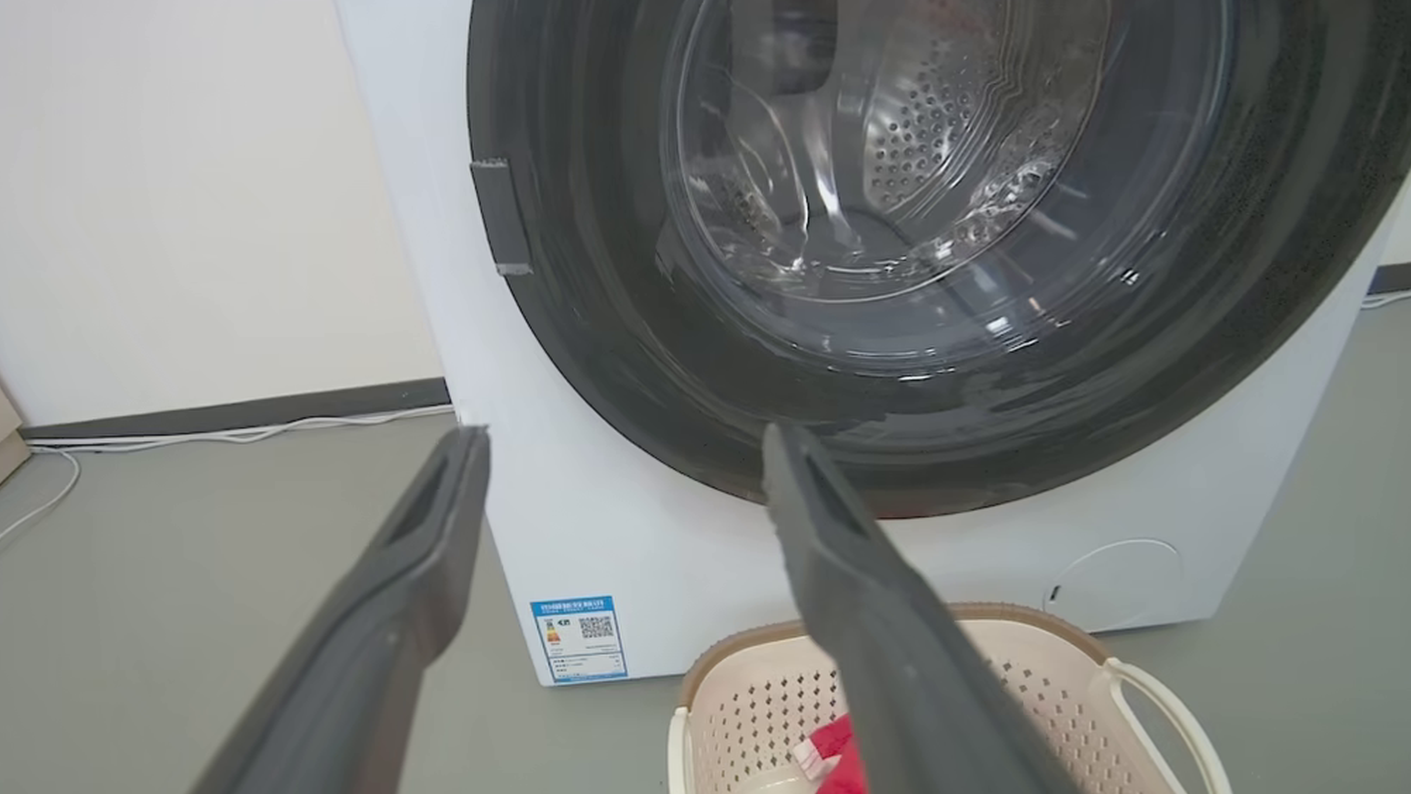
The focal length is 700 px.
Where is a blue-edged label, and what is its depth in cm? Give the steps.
Pixel: (574, 621)
Edge pixels: (540, 644), (619, 635)
Size in the image = √((619 − 540)² + (644 − 635)²) = 80 px
Real size ≈ 7.1 cm
Depth = focal length × real size / size in the image = 700 × 7.1 / 80 = 62.1 cm
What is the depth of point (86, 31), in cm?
91.1
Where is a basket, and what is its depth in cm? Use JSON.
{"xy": [761, 684], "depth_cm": 52.9}
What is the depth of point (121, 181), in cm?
102.2
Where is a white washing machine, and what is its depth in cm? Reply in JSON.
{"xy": [900, 148], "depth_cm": 42.0}
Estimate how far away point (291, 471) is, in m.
1.09
